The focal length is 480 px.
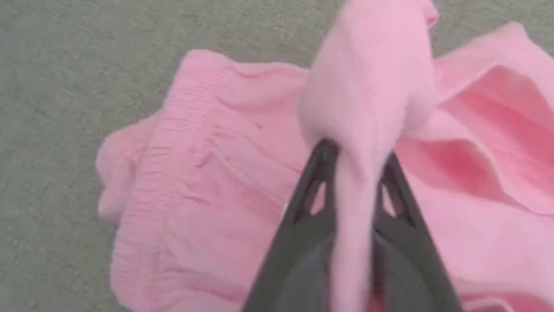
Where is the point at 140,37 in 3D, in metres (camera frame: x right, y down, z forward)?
(-0.070, -0.061, 0.254)

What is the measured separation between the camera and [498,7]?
0.234 metres

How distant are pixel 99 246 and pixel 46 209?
1.28 inches

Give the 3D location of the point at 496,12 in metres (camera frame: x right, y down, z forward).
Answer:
(0.113, -0.074, 0.233)

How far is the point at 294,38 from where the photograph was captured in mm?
242

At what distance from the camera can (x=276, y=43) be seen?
0.794ft

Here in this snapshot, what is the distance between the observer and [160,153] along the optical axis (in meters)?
0.201

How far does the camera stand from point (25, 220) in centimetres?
23.7

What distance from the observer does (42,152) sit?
0.244m

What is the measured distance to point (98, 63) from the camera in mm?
253

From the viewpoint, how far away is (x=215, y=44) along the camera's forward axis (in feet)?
0.809

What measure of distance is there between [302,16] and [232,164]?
9.3 cm

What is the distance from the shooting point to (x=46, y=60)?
0.258m

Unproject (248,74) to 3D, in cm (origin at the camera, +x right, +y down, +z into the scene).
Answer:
(-1.2, -3.7, 21.7)

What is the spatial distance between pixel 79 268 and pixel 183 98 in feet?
0.288
